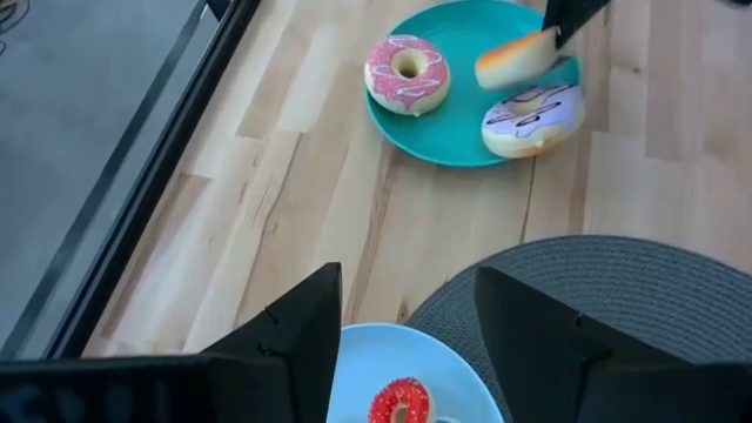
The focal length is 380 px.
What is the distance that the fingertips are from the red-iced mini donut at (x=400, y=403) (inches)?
7.3in
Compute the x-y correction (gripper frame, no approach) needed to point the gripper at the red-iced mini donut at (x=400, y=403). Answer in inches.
0.1in right and 6.1in down
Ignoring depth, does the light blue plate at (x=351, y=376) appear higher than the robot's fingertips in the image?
no
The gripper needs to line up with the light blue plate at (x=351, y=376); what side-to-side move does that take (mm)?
32mm left
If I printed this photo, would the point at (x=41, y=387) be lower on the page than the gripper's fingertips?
yes
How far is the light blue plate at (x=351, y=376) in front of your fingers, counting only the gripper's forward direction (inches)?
5.3in
